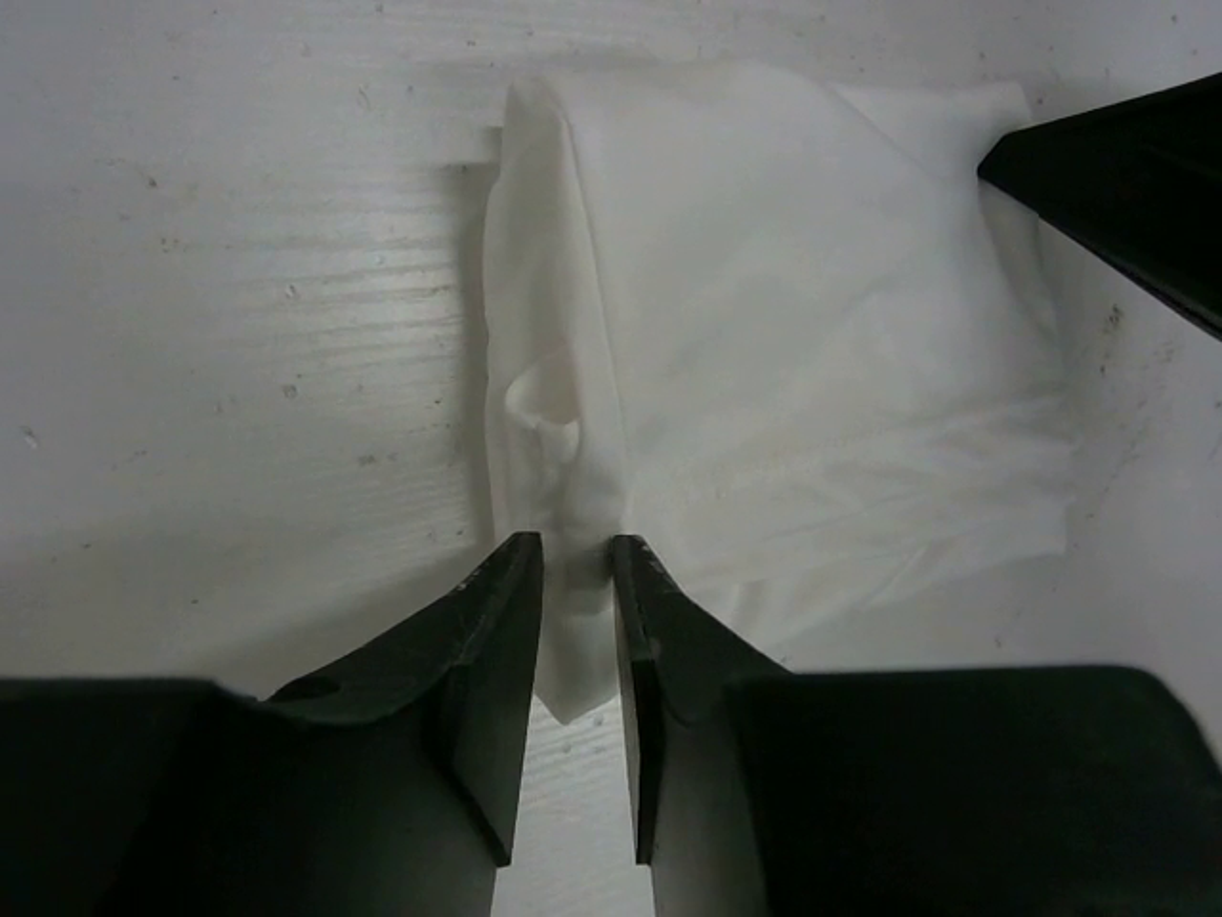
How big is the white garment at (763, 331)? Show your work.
Actual span ≈ 14.0 cm
Edges: (728, 63), (802, 626)
Apparent span = sqrt((802 - 728)^2 + (626 - 63)^2) = 568 px
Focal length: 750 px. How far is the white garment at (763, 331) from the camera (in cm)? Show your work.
Distance = focal length * actual span / apparent span = 750 * 14.0 / 568 = 18.5 cm
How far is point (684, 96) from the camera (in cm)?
16.4
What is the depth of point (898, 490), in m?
0.208
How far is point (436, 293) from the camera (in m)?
0.158
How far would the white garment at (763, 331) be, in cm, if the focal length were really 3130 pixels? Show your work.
Distance = focal length * actual span / apparent span = 3130 * 14.0 / 568 = 77.1 cm
